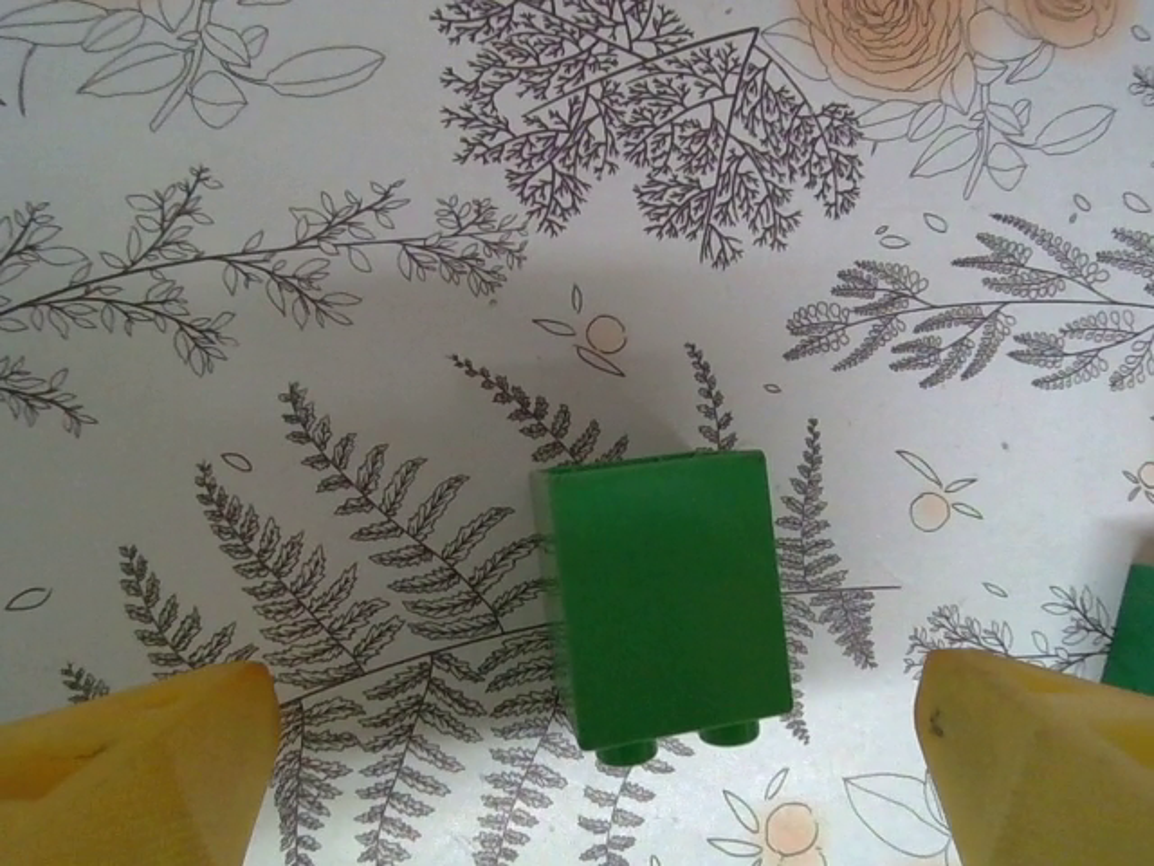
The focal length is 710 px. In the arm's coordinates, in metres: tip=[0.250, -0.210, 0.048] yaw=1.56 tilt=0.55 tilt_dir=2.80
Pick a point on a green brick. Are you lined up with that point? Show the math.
Green brick: at (668, 605)
Going straight down, the gripper lands at: (593, 686)
Gap right in the image ≈ 0.011 m
Gap up in the image ≈ 0.011 m
Image right, in the arm's axes = (cos(yaw), sin(yaw)) = (cos(1.56), sin(1.56)) = (0.011, 1.000)
Image up, in the arm's axes = (-sin(yaw), cos(yaw)) = (-1.000, 0.011)
Move = gap right · image right + gap up · image up = 0.011 · (0.011, 1.000) + 0.011 · (-1.000, 0.011) = (-0.011, 0.011) m
Goal = tip + move = (0.250, -0.210) + (-0.011, 0.011) = (0.239, -0.199) m
Length of the move = √((-0.011)² + 0.011²) = 0.016 m
Lined up (within 0.02 m)? 0.016 < 0.02, so yes
